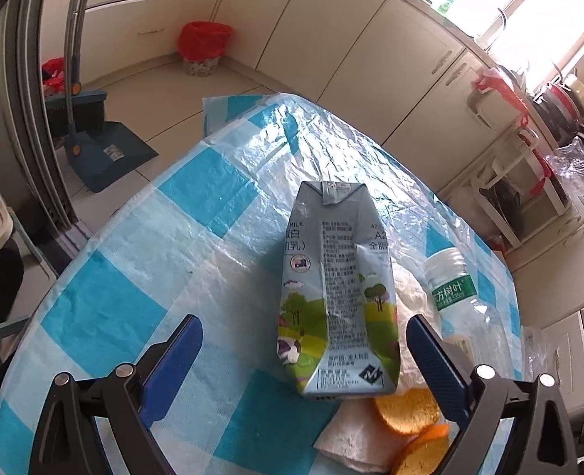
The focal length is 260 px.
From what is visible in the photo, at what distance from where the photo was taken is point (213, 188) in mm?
169

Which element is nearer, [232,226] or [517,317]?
[232,226]

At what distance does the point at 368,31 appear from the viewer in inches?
29.78

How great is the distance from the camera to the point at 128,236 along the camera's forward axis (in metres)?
0.13

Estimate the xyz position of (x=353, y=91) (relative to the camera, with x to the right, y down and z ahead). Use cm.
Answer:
(26.3, -64.5, 97.4)

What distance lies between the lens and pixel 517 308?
0.29 metres

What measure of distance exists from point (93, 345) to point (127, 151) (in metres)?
0.73

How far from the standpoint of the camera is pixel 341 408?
12.4 cm

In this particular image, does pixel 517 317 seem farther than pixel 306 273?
Yes

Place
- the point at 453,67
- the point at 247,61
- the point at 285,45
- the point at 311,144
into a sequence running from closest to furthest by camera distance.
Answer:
the point at 311,144 < the point at 453,67 < the point at 285,45 < the point at 247,61

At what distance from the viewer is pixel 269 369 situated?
4.94 inches

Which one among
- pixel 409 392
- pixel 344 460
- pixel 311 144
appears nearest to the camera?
pixel 344 460

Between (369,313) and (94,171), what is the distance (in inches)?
27.83

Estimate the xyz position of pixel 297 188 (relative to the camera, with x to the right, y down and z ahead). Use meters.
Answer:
(0.004, -0.039, 0.205)

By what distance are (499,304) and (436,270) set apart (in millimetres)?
202

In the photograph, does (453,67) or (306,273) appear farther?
(453,67)

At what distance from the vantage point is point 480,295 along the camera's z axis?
0.25m

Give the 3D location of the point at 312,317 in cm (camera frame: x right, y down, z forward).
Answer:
(1.0, 3.9, 12.1)

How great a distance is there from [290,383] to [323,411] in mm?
27

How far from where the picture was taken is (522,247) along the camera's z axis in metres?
0.79

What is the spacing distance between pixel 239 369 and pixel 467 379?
0.347 feet

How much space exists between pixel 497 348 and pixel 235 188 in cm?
23.2

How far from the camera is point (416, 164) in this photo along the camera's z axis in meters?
1.07
